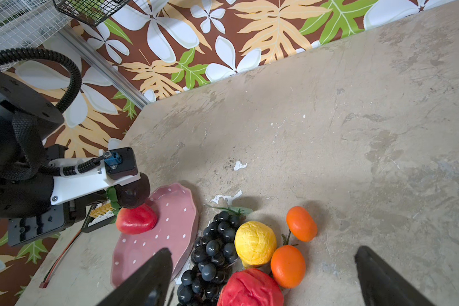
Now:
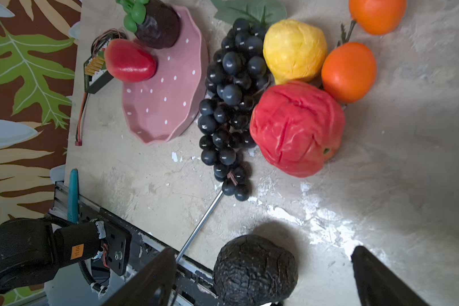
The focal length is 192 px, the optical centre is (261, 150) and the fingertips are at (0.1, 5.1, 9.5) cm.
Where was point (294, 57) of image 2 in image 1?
[252, 252]
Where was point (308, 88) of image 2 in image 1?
[259, 280]
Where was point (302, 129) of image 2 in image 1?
out of view
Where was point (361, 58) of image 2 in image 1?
[293, 259]
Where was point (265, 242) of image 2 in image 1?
out of view
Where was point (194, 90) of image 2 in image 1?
[181, 252]
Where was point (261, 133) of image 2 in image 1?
out of view
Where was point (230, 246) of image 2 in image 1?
out of view
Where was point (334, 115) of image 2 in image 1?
out of view
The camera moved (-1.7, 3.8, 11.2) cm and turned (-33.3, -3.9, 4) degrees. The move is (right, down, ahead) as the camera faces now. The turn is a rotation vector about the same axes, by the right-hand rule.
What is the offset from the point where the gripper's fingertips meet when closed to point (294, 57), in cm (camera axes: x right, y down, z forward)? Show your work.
Same point in image 1: (252, 252)
Lens distortion: small, but non-square pixels can throw off triangulation
Depth by eye ≈ 15.5 cm
Right of the camera ≈ 2.7 cm
Down from the camera ≈ -7.0 cm
From the fingertips = (right, down, depth) - fingertips = (2.7, -7.0, 15.5) - (0.1, 5.1, 9.5) = (2.6, -12.1, 6.0) cm
Between the fingers? no
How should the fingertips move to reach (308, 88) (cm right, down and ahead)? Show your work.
Same point in image 1: (259, 280)
Lens distortion: small, but non-square pixels can throw off triangulation
Depth by eye ≈ 14.2 cm
Right of the camera ≈ 3.5 cm
Down from the camera ≈ -4.2 cm
From the fingertips = (right, down, depth) - fingertips = (3.5, -4.2, 14.2) - (0.1, 5.1, 9.5) = (3.4, -9.3, 4.7) cm
Between the fingers? no
